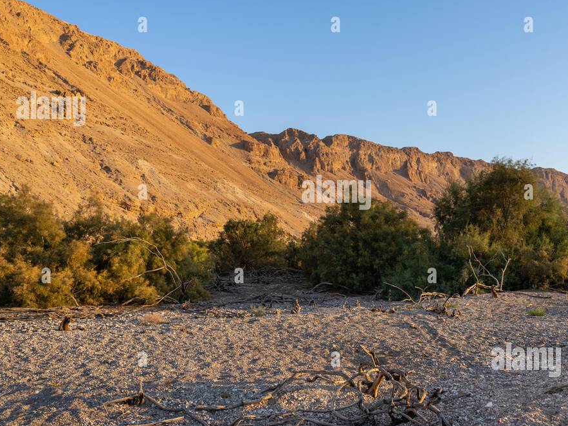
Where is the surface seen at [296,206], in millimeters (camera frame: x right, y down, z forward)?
(1819, -777, 63500)

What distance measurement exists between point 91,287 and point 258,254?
9555 millimetres

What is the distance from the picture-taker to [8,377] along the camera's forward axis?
559 centimetres

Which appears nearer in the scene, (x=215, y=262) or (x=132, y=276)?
(x=132, y=276)

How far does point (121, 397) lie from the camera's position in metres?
4.40

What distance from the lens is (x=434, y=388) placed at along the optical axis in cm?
423

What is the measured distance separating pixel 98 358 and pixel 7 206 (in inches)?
288

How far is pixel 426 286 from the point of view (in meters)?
11.8

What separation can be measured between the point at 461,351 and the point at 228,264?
14.8 meters

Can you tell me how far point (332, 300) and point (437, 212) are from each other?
5332mm

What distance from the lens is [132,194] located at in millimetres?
44973

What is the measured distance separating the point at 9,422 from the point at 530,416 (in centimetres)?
391

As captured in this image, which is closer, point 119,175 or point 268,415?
point 268,415

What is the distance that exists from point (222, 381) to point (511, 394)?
9.13 feet

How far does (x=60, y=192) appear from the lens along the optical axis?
4033cm

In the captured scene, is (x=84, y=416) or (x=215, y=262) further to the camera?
(x=215, y=262)

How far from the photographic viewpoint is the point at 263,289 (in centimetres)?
1551

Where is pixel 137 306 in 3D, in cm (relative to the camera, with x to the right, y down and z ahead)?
(-325, 212, 1118)

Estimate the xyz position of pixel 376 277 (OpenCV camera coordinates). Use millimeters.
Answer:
(2823, 1967, 14285)

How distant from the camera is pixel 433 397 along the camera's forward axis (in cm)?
337

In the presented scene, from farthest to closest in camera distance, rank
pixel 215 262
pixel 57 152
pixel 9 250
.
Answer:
pixel 57 152, pixel 215 262, pixel 9 250

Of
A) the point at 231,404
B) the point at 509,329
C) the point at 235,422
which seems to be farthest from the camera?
the point at 509,329

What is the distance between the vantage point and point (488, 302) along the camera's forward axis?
9461mm
